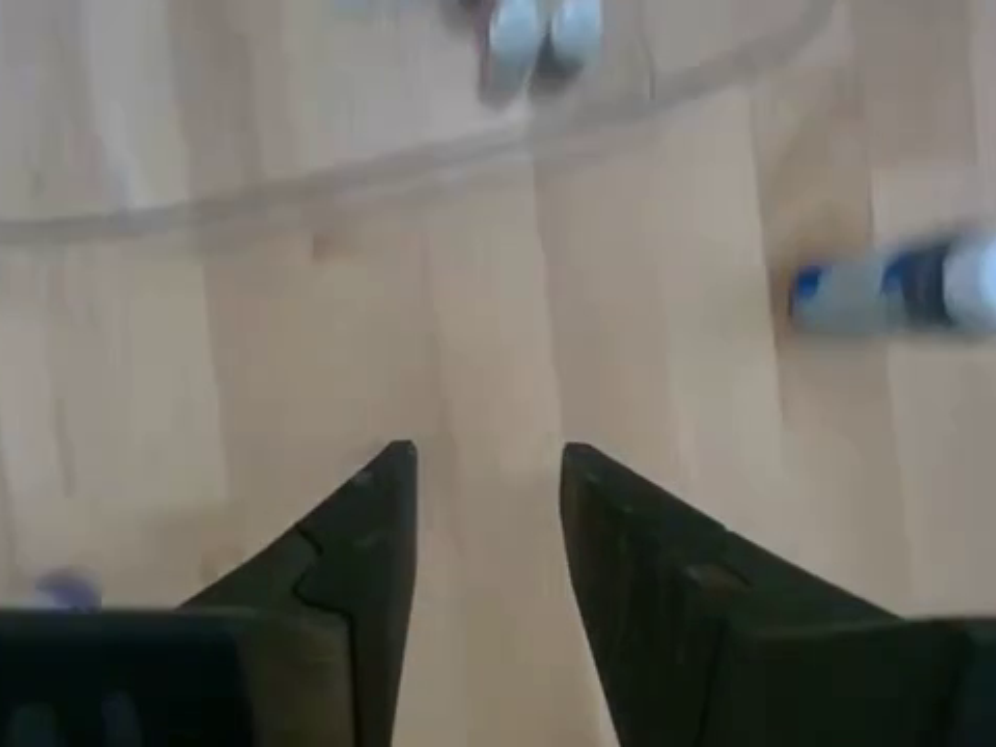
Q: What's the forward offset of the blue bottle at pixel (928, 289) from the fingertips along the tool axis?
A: Something like 10.0 centimeters.
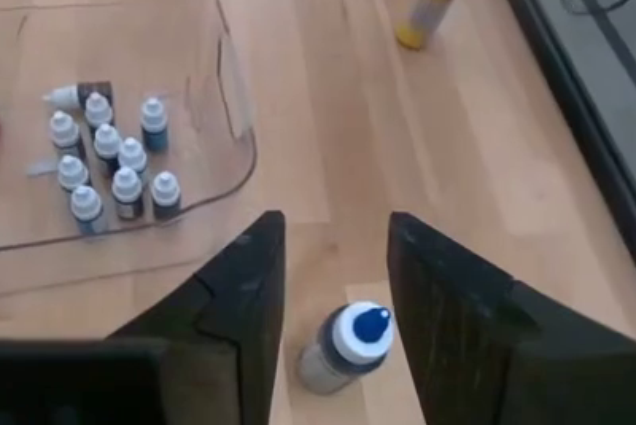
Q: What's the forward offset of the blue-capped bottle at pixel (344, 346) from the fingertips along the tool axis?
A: Something like 10.2 centimeters.
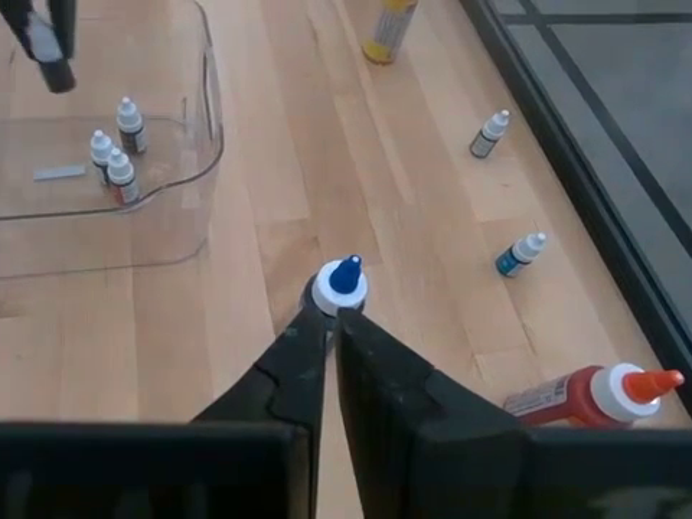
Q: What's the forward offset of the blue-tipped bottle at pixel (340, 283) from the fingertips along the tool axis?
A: Something like 12.3 centimeters.
